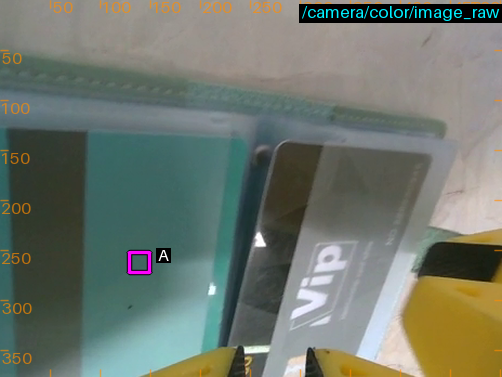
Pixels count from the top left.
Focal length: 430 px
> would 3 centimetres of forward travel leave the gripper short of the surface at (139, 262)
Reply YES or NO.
NO
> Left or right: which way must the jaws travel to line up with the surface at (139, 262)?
Left
